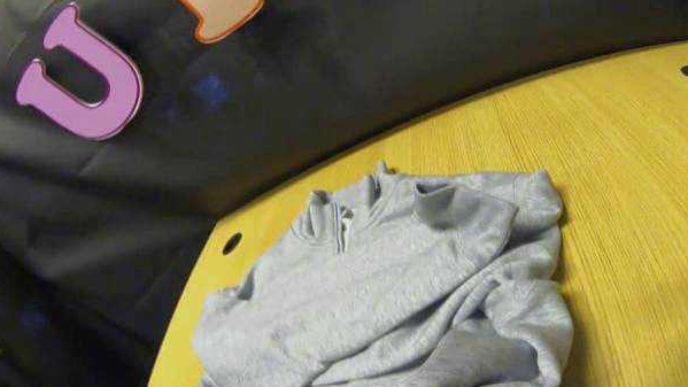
Camera-to-point (635, 253) range?
A: 12 cm
B: 42 cm
C: 22 cm
C
Give the depth of point (339, 182) relative to the camera.
A: 61 cm
B: 92 cm
C: 210 cm
D: 139 cm
A
From the camera, how far is point (273, 57)?
A: 52 cm
B: 81 cm
C: 34 cm
D: 124 cm
A
If you measured straight from point (681, 296) to point (654, 114) with a ruler, what would you get?
A: 28 cm
B: 14 cm
C: 7 cm
D: 54 cm
A
